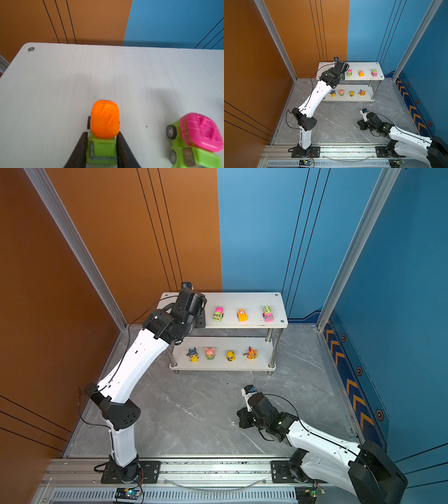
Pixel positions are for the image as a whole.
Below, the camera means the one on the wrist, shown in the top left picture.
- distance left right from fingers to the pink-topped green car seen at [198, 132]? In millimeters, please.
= right: 84
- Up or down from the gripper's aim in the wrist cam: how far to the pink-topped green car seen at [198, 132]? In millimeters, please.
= up: 16
